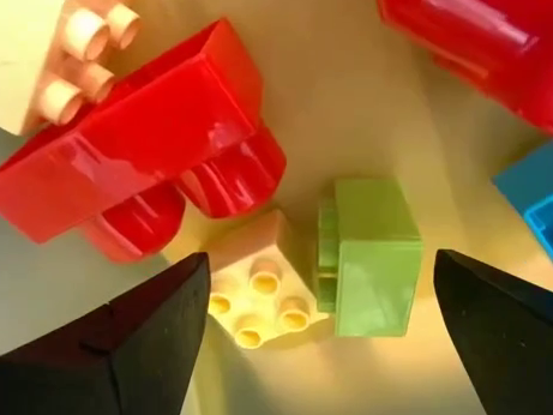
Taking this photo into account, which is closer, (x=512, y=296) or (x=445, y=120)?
(x=512, y=296)

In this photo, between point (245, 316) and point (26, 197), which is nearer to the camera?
point (26, 197)

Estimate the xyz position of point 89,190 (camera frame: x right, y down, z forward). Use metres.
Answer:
(-0.041, -0.004, 0.087)

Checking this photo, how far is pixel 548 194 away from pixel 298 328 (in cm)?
7.6

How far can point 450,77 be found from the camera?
9.8cm

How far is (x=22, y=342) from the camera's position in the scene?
165mm

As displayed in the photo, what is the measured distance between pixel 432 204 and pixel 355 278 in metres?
0.041

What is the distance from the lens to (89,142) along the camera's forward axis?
81 mm

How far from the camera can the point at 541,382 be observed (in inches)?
2.59

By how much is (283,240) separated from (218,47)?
2.18 inches

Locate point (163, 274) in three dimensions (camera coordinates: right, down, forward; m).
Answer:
(-0.026, 0.015, 0.091)

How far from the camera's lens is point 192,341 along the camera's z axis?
0.092 meters

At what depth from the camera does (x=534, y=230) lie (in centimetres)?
9.3

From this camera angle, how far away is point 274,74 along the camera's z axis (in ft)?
0.335

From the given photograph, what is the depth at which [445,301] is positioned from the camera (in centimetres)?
9.9

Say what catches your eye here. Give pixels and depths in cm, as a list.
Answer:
- cream block [258,281]: 11.3 cm
- green block [368,257]: 9.2 cm

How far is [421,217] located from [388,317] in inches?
1.42

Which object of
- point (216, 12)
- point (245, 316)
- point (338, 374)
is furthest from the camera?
point (338, 374)
